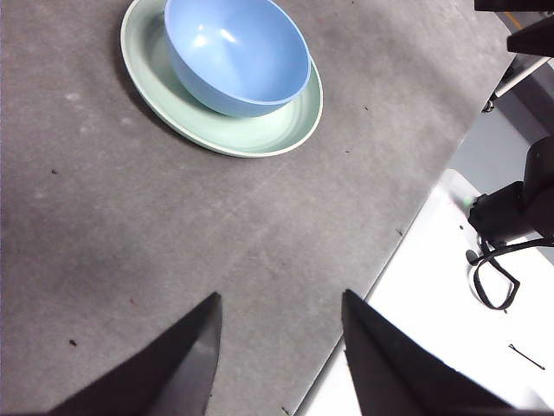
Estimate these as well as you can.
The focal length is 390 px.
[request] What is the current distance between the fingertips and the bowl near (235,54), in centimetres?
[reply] around 35.0 centimetres
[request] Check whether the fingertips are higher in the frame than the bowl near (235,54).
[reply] no
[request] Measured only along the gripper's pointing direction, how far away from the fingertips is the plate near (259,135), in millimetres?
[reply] around 282 millimetres
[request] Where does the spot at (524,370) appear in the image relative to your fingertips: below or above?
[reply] below
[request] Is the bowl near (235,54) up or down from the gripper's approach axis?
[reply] up
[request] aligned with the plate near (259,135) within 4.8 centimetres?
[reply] yes
